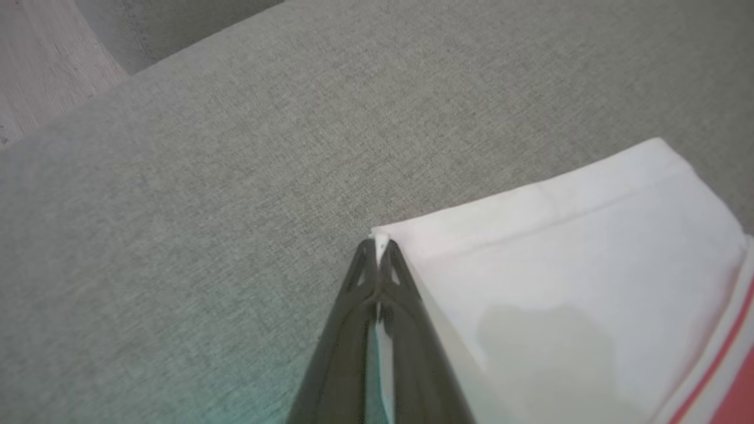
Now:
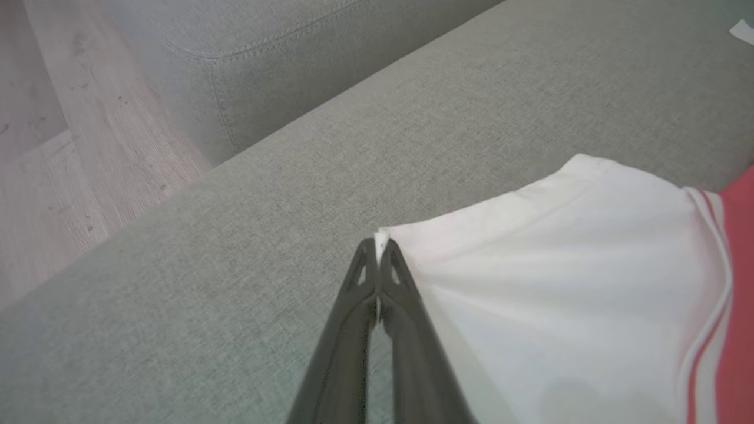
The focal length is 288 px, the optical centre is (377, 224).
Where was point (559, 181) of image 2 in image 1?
[541, 193]
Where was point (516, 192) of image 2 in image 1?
[480, 202]
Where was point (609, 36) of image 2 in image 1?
out of view
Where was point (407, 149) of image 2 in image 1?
[342, 112]
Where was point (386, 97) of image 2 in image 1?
[329, 22]
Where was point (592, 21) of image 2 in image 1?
out of view
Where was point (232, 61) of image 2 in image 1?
out of view
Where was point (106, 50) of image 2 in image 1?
out of view
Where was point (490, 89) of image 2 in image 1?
[479, 33]
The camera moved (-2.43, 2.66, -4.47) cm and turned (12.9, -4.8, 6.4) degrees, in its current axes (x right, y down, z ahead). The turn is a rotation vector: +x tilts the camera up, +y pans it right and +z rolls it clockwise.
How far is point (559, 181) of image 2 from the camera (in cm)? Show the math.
Same point in image 1: (541, 193)
Lens distortion: small
Corrected for the turn = (541, 193) rotated by (-12.9, 4.8, -6.4) degrees = (572, 238)
Parallax in y = 238 − 181 = 57 px
Pixels from centre = 238 − 224 = 14 px
Depth = (focal length × move down − pixels from centre × move ahead) ÷ parallax = (288 × 2.66 − 14 × (-4.47)) ÷ 57 = (766.08 − (-62.58)) ÷ 57 = 828.66 ÷ 57 = 14.5 cm
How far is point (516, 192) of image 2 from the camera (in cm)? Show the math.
Same point in image 1: (480, 202)
Lens distortion: small
Corrected for the turn = (480, 202) rotated by (-12.9, 4.8, -6.4) degrees = (509, 254)
Parallax in y = 254 − 192 = 62 px
Pixels from centre = 254 − 224 = 30 px
Depth = (focal length × move down − pixels from centre × move ahead) ÷ parallax = (288 × 2.66 − 30 × (-4.47)) ÷ 62 = (766.08 − (-134.1)) ÷ 62 = 900.18 ÷ 62 = 14.5 cm
